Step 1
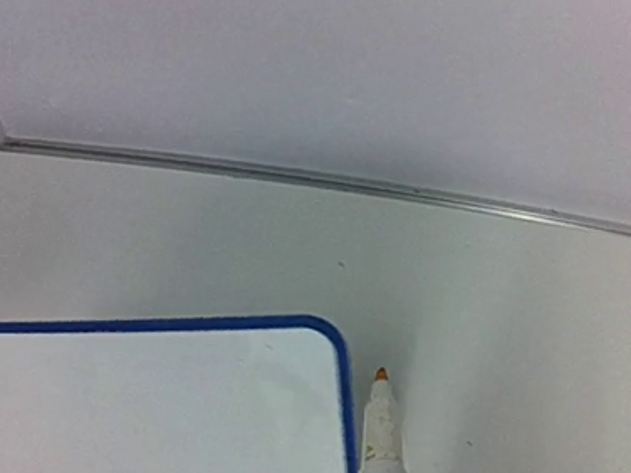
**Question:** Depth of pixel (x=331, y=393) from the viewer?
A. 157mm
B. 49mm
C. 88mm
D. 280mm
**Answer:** D.

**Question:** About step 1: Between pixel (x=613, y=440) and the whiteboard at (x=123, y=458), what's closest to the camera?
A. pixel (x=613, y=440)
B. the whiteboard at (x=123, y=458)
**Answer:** B.

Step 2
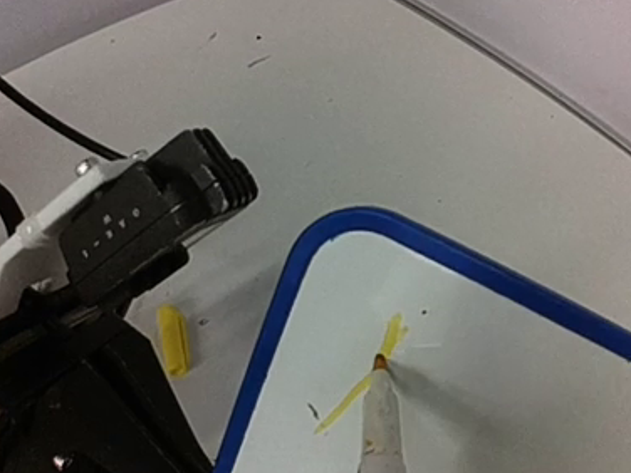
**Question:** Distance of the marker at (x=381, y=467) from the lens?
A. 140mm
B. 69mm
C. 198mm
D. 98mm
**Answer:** D.

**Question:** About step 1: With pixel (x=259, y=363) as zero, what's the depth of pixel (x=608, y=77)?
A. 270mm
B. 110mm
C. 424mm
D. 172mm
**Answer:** D.

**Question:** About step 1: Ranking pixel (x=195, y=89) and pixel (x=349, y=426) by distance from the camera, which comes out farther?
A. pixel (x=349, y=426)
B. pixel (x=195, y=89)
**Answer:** B.

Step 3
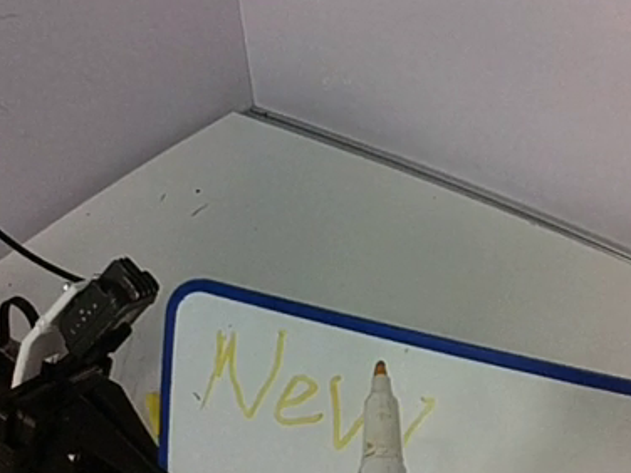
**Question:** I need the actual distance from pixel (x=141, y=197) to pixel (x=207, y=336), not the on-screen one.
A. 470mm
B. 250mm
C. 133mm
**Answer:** A.

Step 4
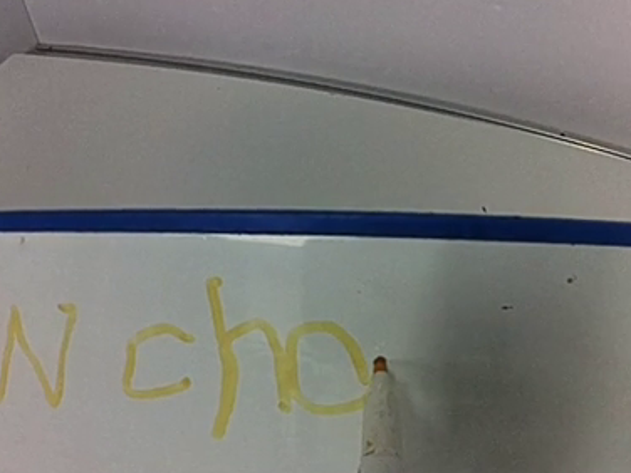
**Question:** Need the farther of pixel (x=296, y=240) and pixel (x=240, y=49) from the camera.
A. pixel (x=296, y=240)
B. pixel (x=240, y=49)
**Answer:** B.

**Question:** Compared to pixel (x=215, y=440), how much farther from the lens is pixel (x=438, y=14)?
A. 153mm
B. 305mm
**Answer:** B.

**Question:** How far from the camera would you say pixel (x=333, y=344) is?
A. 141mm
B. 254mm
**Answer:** A.

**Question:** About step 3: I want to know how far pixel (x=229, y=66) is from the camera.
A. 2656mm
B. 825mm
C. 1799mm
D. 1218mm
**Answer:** B.

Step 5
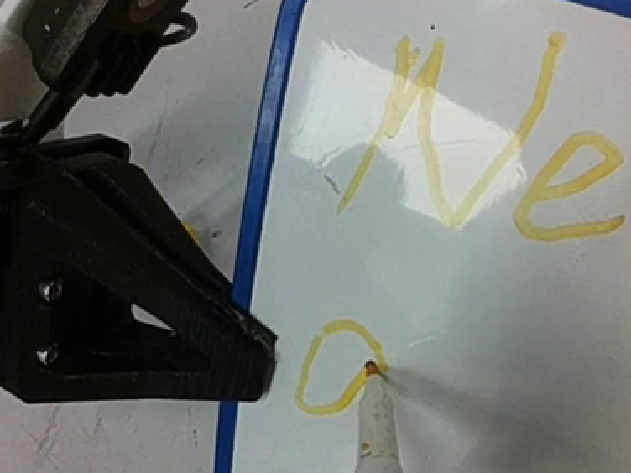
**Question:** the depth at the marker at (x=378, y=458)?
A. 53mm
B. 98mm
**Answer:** B.

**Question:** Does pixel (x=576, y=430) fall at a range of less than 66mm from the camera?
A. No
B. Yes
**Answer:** A.

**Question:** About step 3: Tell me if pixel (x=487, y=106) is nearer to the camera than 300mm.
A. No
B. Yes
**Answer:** A.

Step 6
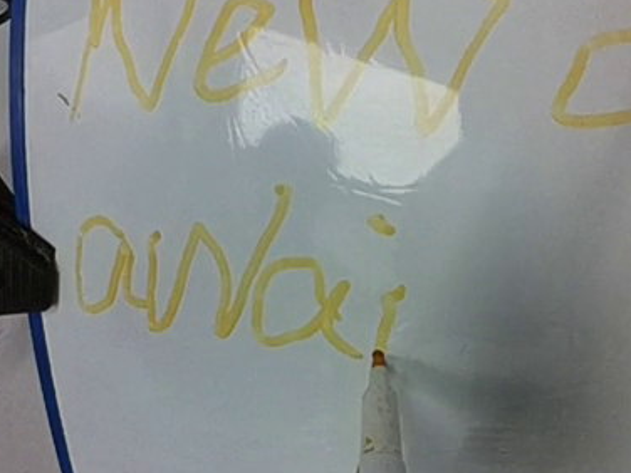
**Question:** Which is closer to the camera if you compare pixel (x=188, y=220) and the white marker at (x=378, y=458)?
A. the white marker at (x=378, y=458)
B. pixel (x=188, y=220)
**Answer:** A.

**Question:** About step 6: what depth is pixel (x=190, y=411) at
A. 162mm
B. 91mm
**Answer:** A.

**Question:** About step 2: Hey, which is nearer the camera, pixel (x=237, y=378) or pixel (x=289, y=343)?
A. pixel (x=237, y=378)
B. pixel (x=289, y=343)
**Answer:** B.

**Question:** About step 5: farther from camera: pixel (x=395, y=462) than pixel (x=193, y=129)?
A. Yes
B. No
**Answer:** B.

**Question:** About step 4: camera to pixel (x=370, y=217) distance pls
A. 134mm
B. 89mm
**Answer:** A.

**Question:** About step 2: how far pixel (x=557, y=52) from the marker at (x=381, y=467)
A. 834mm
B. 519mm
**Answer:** B.

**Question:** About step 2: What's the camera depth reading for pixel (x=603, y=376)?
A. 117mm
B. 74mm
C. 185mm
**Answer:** A.

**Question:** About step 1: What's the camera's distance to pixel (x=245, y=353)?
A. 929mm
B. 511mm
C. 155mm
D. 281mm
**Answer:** D.

